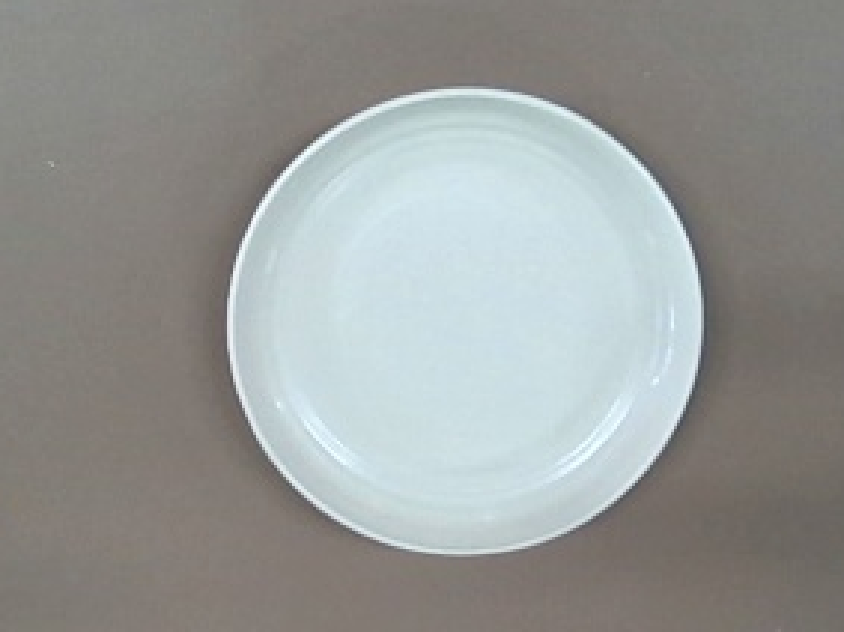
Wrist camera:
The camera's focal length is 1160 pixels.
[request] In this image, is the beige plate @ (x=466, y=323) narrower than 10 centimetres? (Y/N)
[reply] N.
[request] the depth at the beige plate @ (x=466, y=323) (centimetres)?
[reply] About 50.1 centimetres.
